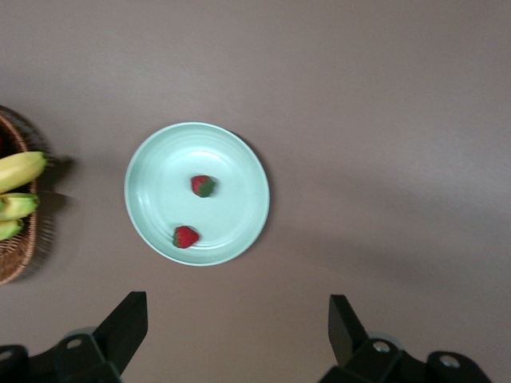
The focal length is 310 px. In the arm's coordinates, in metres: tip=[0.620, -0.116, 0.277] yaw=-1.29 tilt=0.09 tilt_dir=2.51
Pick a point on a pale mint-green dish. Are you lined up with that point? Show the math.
Pale mint-green dish: at (184, 151)
Going straight down, the gripper lands at: (264, 213)
Gap right in the image ≈ -0.111 m
Gap up in the image ≈ 0.085 m
Image right, in the arm's axes = (cos(yaw), sin(yaw)) = (cos(-1.29), sin(-1.29)) = (0.277, -0.961)
Image up, in the arm's axes = (-sin(yaw), cos(yaw)) = (0.961, 0.277)
Move = gap right × image right + gap up × image up = -0.111 × (0.277, -0.961) + 0.085 × (0.961, 0.277) = (0.051, 0.130) m
New position = tip + move = (0.620, -0.116) + (0.051, 0.130) = (0.671, 0.014) m
Distance to move = √(0.051² + 0.130²) = 0.140 m
Lined up (within 0.02 m)? 0.140 ≥ 0.02, so no
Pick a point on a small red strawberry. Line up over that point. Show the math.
Small red strawberry: at (185, 237)
Going straight down, the gripper lands at: (264, 213)
Gap right in the image ≈ -0.111 m
Gap up in the image ≈ -0.034 m
Image right, in the arm's axes = (cos(yaw), sin(yaw)) = (cos(-1.29), sin(-1.29)) = (0.277, -0.961)
Image up, in the arm's axes = (-sin(yaw), cos(yaw)) = (0.961, 0.277)
Move = gap right × image right + gap up × image up = -0.111 × (0.277, -0.961) + (-0.034) × (0.961, 0.277) = (-0.063, 0.097) m
New position = tip + move = (0.620, -0.116) + (-0.063, 0.097) = (0.557, -0.019) m
Distance to move = √((-0.063)² + 0.097²) = 0.116 m
Lined up already (within 0.02 m)? 0.116 ≥ 0.02, so no
